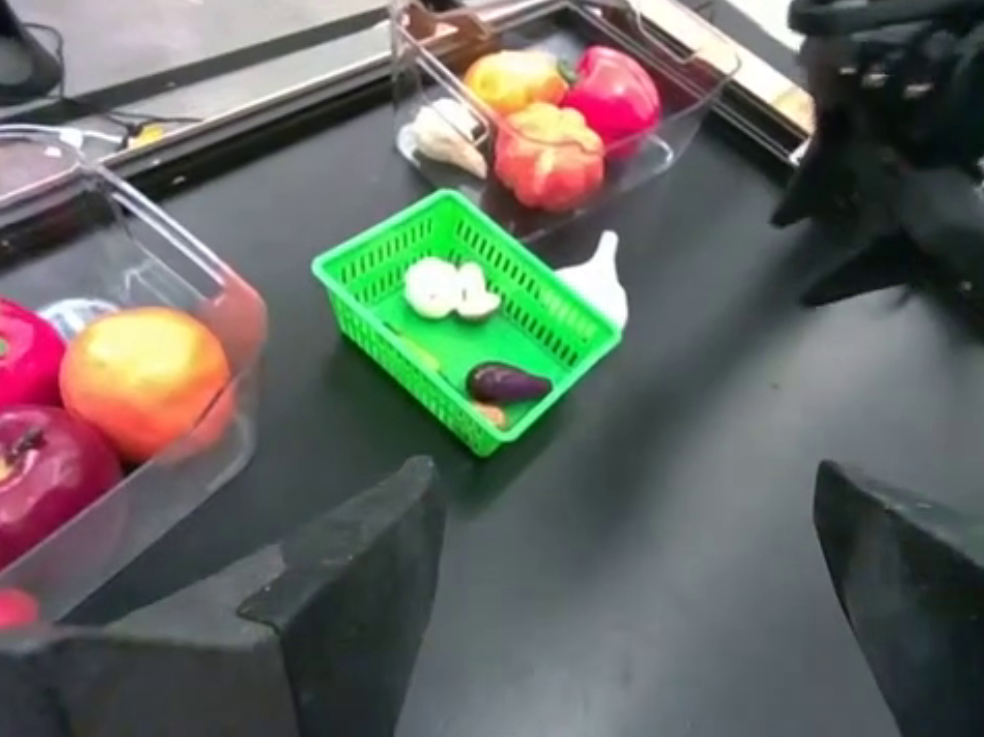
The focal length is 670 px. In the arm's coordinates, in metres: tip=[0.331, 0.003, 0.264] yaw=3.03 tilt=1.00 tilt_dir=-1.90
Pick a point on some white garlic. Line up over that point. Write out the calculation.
White garlic: pixel (599, 272)
Spot straight below the gripper: (412, 722)
Error right in the picture ≈ 0.081 m
Error up in the picture ≈ 0.273 m
Picture right, in the arm's axes = (cos(yaw), sin(yaw)) = (cos(3.03), sin(3.03)) = (-0.994, 0.111)
Picture up, in the arm's axes = (-sin(yaw), cos(yaw)) = (-0.111, -0.994)
Move = error right · picture right + error up · picture up = 0.081 · (-0.994, 0.111) + 0.273 · (-0.111, -0.994) = (-0.111, -0.262) m
Goal = tip + move = (0.331, 0.003) + (-0.111, -0.262) = (0.220, -0.259) m
Distance to move = √((-0.111)² + (-0.262)²) = 0.285 m
Lined up already (within 0.02 m)? 0.285 ≥ 0.02, so no
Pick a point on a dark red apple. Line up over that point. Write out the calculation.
Dark red apple: pixel (9, 479)
Spot straight below the gripper: (412, 722)
Error right in the picture ≈ -0.170 m
Error up in the picture ≈ 0.063 m
Picture right, in the arm's axes = (cos(yaw), sin(yaw)) = (cos(3.03), sin(3.03)) = (-0.994, 0.111)
Picture up, in the arm's axes = (-sin(yaw), cos(yaw)) = (-0.111, -0.994)
Move = error right · picture right + error up · picture up = -0.170 · (-0.994, 0.111) + 0.063 · (-0.111, -0.994) = (0.162, -0.081) m
Goal = tip + move = (0.331, 0.003) + (0.162, -0.081) = (0.493, -0.078) m
Distance to move = √(0.162² + (-0.081)²) = 0.181 m
Lined up already (within 0.02 m)? 0.181 ≥ 0.02, so no
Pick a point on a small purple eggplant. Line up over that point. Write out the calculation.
Small purple eggplant: pixel (508, 379)
Spot straight below the gripper: (412, 722)
Error right in the picture ≈ 0.028 m
Error up in the picture ≈ 0.184 m
Picture right, in the arm's axes = (cos(yaw), sin(yaw)) = (cos(3.03), sin(3.03)) = (-0.994, 0.111)
Picture up, in the arm's axes = (-sin(yaw), cos(yaw)) = (-0.111, -0.994)
Move = error right · picture right + error up · picture up = 0.028 · (-0.994, 0.111) + 0.184 · (-0.111, -0.994) = (-0.048, -0.180) m
Goal = tip + move = (0.331, 0.003) + (-0.048, -0.180) = (0.283, -0.177) m
Distance to move = √((-0.048)² + (-0.180)²) = 0.186 m
Lined up already (within 0.02 m)? 0.186 ≥ 0.02, so no
